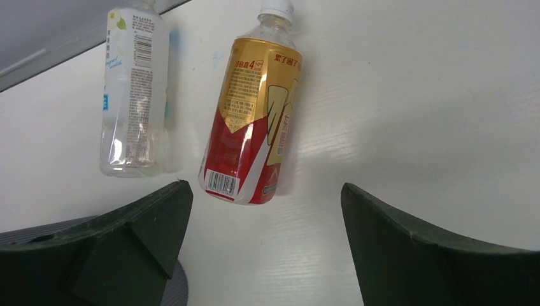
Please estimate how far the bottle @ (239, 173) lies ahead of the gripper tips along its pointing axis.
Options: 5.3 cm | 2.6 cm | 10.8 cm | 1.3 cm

5.3 cm

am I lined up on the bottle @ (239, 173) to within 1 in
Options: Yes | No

No

